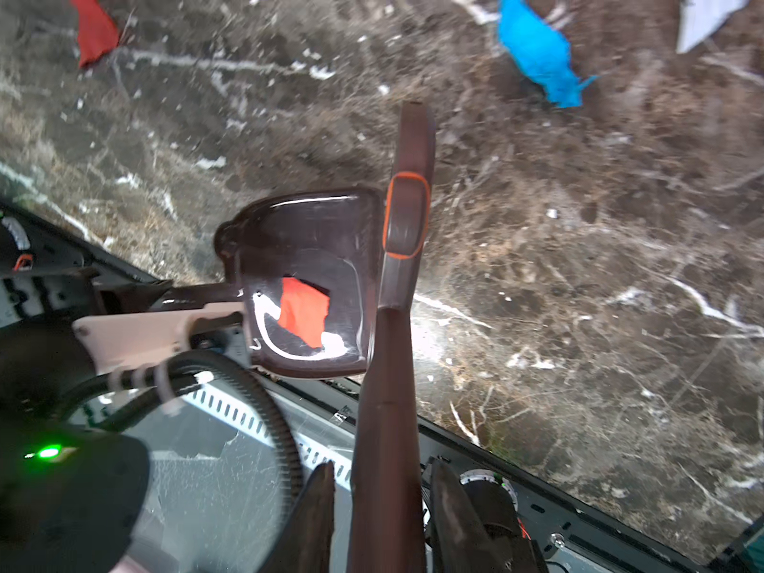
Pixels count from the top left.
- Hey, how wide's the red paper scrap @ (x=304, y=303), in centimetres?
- Around 4 centimeters across.
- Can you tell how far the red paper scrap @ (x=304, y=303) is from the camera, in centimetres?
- Looks like 29 centimeters.
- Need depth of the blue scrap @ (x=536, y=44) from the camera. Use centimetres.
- Close to 24 centimeters.
